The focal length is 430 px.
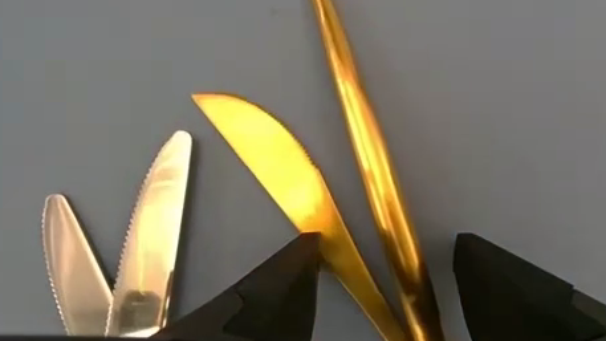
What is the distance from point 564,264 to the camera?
0.10 metres

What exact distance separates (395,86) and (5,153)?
4.07 inches

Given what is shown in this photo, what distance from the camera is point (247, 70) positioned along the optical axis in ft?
0.38

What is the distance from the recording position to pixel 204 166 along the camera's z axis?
0.11 m

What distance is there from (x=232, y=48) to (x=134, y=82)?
27 millimetres

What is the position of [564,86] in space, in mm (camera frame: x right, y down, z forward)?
(68, -22, 106)

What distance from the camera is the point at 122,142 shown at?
4.59 inches

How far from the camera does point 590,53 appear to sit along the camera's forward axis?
106 mm

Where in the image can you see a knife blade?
(265, 162)

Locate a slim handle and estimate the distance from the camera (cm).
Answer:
(369,158), 10.6 cm

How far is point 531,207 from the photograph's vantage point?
104 millimetres

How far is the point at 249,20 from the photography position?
0.12m

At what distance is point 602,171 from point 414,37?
0.06m

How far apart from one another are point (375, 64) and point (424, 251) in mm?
50

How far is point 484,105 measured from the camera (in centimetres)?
10.8

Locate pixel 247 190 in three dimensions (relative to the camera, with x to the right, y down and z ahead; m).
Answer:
(-0.014, 0.005, 0.112)
